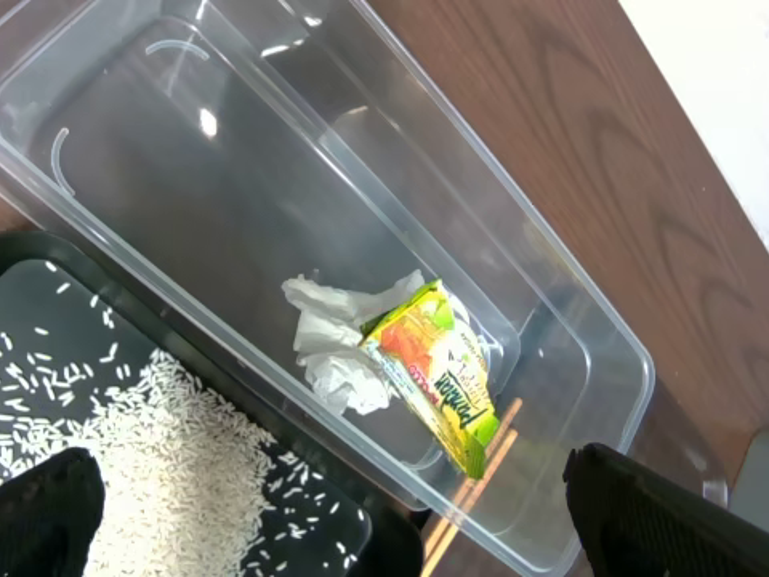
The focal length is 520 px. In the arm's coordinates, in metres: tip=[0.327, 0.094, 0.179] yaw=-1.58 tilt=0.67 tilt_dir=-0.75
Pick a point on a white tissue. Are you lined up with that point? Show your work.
White tissue: pixel (335, 310)
Where the gripper would land if lowered vertically: (154, 363)
Error right in the image: about 0.089 m
Error up in the image: about 0.028 m
Image right, in the arm's axes = (cos(yaw), sin(yaw)) = (cos(-1.58), sin(-1.58)) = (-0.009, -1.000)
Image up, in the arm's axes = (-sin(yaw), cos(yaw)) = (1.000, -0.009)
Move = error right * image right + error up * image up = 0.089 * (-0.009, -1.000) + 0.028 * (1.000, -0.009) = (0.027, -0.089) m
Target = tip + move = (0.327, 0.094) + (0.027, -0.089) = (0.354, 0.005) m
Distance to move = sqrt(0.027^2 + (-0.089)^2) = 0.093 m
Lined up (within 0.02 m)? 0.093 >= 0.02, so no
